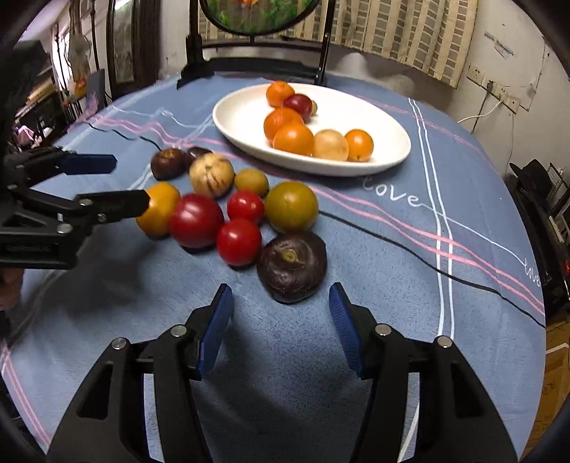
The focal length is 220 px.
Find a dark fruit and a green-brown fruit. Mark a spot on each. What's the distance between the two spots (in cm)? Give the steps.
Dark fruit: pixel (292, 267), depth ≈ 12.7 cm
Green-brown fruit: pixel (291, 207), depth ≈ 14.1 cm
Offset across the image ≈ 3.7 cm
Depth offset = 14.1 - 12.7 = 1.4 cm
Total distance = √(offset across the image² + depth offset²) = √(3.7² + 1.4²) = 4.0 cm
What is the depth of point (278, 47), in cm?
35.7
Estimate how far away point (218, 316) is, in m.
0.09
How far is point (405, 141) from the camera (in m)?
0.23
